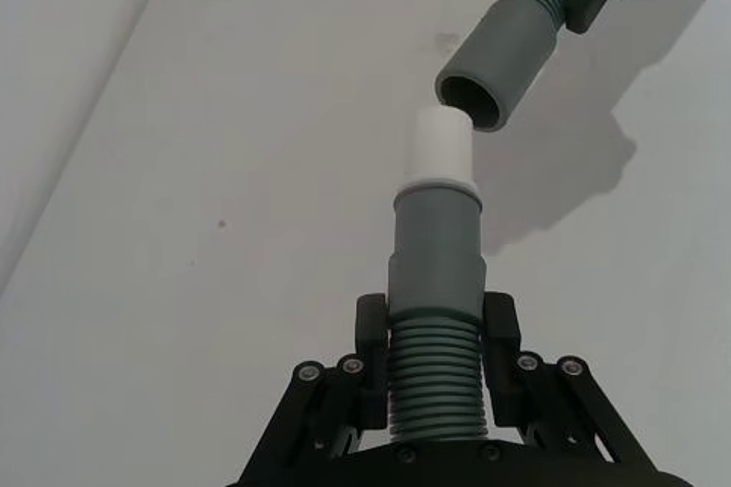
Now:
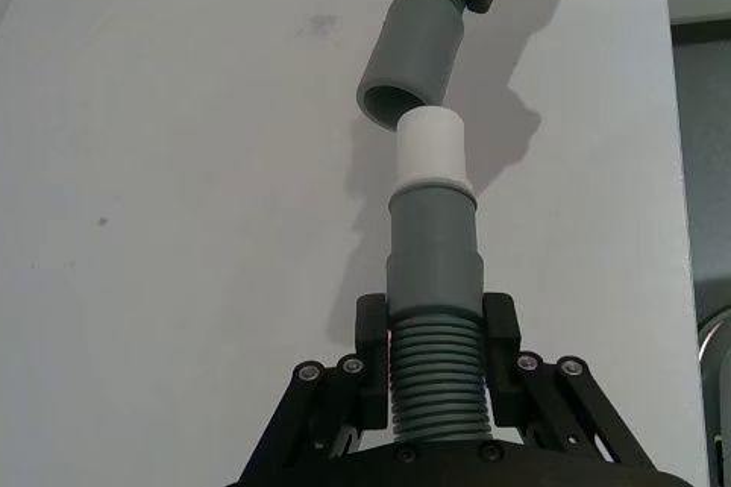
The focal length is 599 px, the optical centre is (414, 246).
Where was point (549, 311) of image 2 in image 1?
[674, 358]
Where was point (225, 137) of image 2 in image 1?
[342, 149]
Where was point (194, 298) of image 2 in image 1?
[308, 310]
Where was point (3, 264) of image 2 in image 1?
[130, 260]
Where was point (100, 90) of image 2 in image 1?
[225, 96]
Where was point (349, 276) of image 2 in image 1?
hidden
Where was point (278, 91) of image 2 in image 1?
[396, 106]
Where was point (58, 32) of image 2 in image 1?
[187, 38]
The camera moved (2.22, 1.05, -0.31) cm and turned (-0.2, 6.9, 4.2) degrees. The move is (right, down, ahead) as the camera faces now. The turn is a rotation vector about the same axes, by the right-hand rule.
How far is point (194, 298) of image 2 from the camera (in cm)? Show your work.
In image 1: (308, 310)
Lens distortion: small
With the camera's turn undone = (308, 310) rotated by (0.2, -6.9, -4.2) degrees = (237, 320)
Disparity in x = 237 − 194 = 43 px
Pixels from centre = 237 − 414 = -177 px
Depth = (focal length × move right − pixels from centre × move ahead) ÷ disparity = (599 × 2.22 − (-177) × (-0.31)) ÷ 43 = (1329.78 − 54.87) ÷ 43 = 1274.91 ÷ 43 = 29.6 cm
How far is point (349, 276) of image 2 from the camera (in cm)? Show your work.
In image 1: hidden, so can't triangulate
Depth by eye ≈ 28.9 cm
